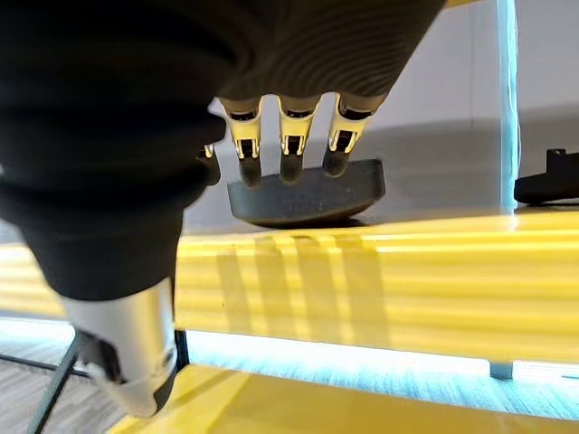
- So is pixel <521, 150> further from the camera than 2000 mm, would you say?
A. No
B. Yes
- A. No
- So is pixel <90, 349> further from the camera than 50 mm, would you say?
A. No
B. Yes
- B. Yes
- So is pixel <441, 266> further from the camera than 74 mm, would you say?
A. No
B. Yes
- B. Yes
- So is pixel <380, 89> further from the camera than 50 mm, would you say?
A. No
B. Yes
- B. Yes
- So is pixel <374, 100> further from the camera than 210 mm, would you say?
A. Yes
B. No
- B. No
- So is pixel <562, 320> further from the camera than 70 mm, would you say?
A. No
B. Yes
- B. Yes
